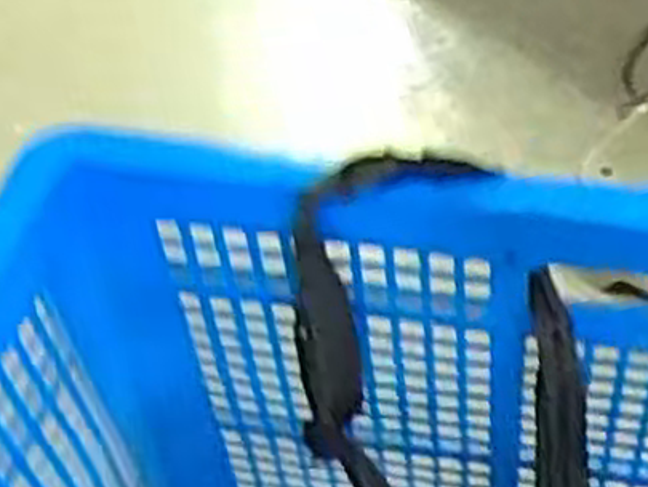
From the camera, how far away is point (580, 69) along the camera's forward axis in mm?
1677

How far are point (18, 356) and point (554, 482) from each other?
338 millimetres

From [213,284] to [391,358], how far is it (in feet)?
0.354

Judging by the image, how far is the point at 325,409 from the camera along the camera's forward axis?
71.8 cm

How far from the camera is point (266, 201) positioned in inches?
23.41

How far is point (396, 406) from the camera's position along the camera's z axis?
2.371 ft

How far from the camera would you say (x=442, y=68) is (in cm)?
160.5

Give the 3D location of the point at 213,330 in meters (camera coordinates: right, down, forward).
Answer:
(-0.064, 0.050, 0.713)

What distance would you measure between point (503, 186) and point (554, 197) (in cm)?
2.5

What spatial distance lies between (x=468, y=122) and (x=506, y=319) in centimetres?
102.9

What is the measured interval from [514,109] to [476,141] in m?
0.067

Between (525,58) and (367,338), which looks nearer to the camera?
(367,338)

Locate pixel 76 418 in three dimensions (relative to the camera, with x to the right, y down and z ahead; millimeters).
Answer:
(-135, 95, 672)

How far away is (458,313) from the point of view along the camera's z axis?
25.34 inches

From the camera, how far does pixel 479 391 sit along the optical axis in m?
0.701

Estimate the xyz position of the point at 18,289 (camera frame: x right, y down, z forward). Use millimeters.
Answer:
(-145, 22, 596)

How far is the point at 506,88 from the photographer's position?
164.6 centimetres

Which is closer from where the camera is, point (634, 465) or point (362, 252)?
point (362, 252)

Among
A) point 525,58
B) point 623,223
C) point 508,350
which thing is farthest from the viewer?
point 525,58

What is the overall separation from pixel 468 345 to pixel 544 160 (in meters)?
1.070

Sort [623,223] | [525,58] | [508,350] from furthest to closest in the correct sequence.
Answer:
1. [525,58]
2. [508,350]
3. [623,223]

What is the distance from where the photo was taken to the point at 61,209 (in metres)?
0.601

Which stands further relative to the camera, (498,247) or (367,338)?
(367,338)
